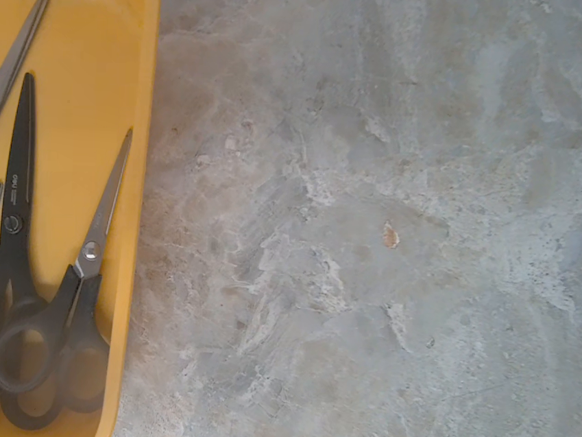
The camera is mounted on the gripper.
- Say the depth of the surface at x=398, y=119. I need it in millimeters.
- The camera is 261 mm from the surface at x=398, y=119.
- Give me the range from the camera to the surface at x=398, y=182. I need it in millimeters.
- Approximately 260 mm.
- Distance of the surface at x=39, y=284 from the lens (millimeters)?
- The depth is 229 mm.
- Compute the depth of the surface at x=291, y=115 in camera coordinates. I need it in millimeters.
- 254 mm.
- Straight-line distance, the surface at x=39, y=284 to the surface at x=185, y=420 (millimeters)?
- Around 106 mm.
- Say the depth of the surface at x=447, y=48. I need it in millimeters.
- Somewhere near 267 mm.
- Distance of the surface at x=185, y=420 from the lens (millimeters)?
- Its depth is about 237 mm.
